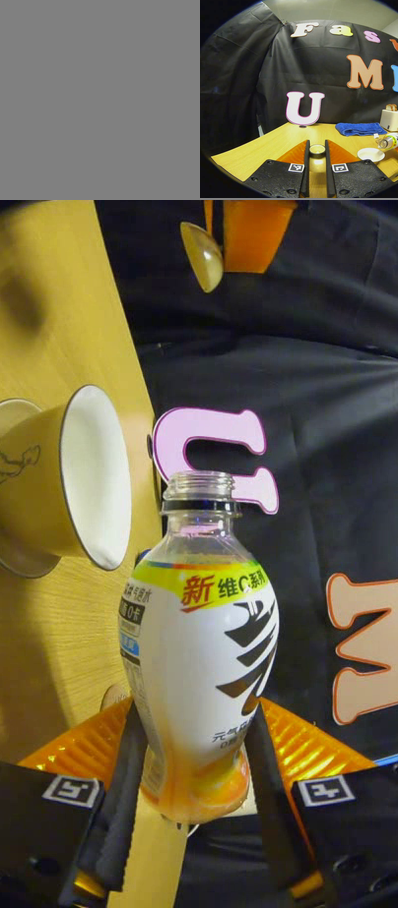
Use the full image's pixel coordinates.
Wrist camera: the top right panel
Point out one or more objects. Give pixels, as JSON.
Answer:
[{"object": "lid", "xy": [317, 149]}]

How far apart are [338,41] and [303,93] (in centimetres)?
60.9

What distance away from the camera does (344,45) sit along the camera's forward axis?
23.01 inches

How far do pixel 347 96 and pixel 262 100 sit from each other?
628mm

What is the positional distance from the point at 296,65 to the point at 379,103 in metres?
0.759

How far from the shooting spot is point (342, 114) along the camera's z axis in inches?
23.65

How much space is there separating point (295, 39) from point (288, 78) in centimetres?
48.2

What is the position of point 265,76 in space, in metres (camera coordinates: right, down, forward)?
(-0.269, -0.194, 0.653)

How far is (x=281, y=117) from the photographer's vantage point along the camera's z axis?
2.241 feet

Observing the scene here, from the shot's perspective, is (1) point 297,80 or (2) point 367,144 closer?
(2) point 367,144

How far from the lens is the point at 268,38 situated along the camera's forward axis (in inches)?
24.94

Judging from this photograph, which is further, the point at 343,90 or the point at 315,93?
the point at 315,93

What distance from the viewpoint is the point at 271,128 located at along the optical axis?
2.230ft

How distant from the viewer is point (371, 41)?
1.564 feet

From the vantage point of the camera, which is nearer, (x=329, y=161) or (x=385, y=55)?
(x=329, y=161)

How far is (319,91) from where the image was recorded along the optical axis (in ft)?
2.173

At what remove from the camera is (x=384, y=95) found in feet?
1.554

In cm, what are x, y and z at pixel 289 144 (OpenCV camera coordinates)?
(-4.6, 20.3, 32.1)
